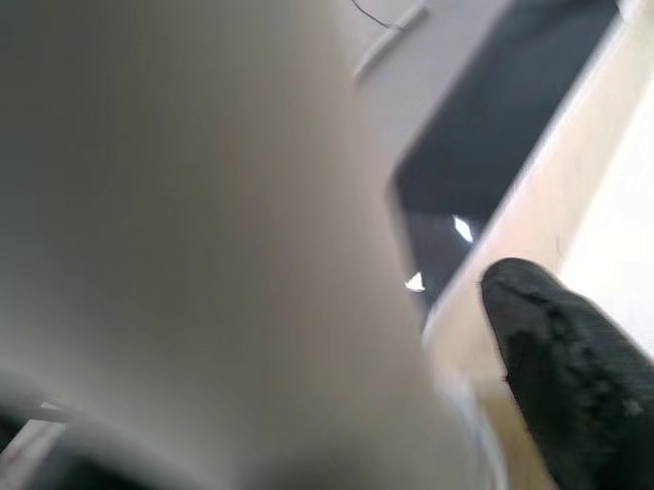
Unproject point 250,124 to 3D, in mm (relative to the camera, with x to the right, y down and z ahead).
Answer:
(-18, -28, 101)

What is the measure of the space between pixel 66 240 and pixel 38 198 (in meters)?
0.011

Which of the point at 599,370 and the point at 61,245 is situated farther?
the point at 61,245

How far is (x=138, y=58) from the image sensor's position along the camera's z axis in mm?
86

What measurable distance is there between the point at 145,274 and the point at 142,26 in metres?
0.052

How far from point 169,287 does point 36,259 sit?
0.030 meters

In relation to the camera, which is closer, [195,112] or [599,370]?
[599,370]

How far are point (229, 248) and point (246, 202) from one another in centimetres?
1.1

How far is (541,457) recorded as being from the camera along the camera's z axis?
6.8 centimetres

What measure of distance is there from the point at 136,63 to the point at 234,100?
22 mm

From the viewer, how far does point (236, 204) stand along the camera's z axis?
94 millimetres

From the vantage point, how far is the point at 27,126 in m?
0.086

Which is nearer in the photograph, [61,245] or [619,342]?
[619,342]

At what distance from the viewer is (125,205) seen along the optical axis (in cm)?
9.0

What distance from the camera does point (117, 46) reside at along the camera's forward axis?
84mm

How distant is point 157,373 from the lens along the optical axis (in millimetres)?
92

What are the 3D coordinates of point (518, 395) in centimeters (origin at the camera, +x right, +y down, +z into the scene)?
(3.5, 2.8, 7.3)

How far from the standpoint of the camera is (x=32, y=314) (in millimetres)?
93

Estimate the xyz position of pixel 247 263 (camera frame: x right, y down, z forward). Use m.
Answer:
(-0.018, 0.006, 0.095)

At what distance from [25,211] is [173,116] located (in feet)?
0.125

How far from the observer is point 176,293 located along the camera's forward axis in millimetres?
92
